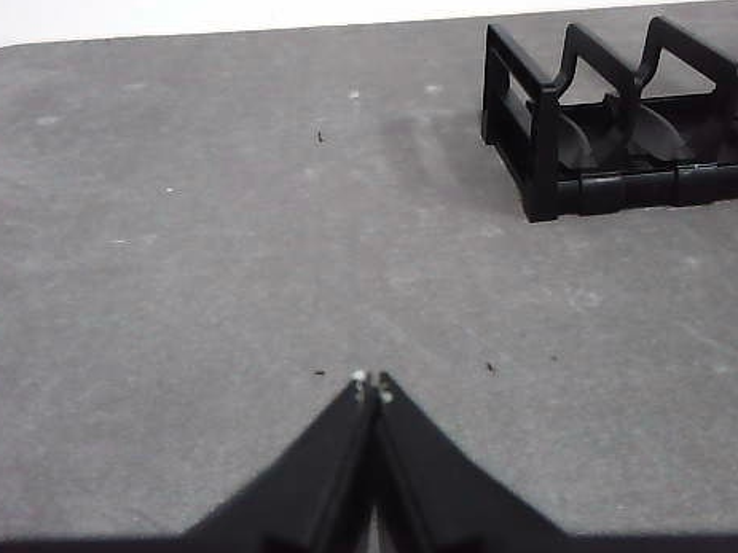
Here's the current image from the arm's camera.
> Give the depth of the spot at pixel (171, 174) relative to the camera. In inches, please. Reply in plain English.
The spot at pixel (171, 174) appears at a camera distance of 18.8 in.
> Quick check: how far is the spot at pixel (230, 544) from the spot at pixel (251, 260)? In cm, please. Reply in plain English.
The vector from the spot at pixel (230, 544) to the spot at pixel (251, 260) has a length of 33.5 cm.
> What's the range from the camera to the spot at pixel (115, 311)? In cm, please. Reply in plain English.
The range from the camera to the spot at pixel (115, 311) is 35.6 cm.
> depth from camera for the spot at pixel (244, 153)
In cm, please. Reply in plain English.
Relative to the camera, the spot at pixel (244, 153) sits at a depth of 50.0 cm.
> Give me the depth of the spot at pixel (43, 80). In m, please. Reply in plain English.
In camera coordinates, the spot at pixel (43, 80) has a depth of 0.640 m.
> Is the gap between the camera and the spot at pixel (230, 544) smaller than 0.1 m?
yes
